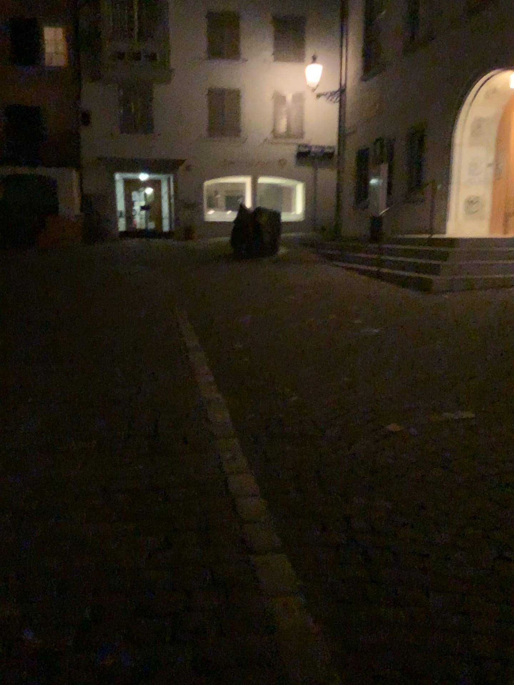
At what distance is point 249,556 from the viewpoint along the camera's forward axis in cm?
214

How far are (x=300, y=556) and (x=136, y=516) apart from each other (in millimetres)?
693

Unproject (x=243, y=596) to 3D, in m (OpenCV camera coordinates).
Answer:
(-0.04, 0.88, 1.93)

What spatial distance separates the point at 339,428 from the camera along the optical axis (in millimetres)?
3359

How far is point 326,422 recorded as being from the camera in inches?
135

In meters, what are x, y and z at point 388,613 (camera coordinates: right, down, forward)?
(0.43, 0.90, 1.85)

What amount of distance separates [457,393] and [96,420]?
2370 millimetres

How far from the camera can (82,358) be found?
4.53 metres

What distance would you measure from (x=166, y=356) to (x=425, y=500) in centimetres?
268

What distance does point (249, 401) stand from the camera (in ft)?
12.4

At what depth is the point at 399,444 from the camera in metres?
3.15

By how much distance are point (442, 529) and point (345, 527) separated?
15.3 inches

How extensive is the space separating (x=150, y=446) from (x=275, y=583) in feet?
4.10

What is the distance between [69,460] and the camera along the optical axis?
2846 mm

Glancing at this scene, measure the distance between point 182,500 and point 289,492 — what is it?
492 millimetres

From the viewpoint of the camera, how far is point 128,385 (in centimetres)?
397

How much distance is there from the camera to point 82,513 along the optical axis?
234 cm

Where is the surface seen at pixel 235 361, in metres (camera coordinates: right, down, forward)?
(-0.16, 0.21, 4.62)
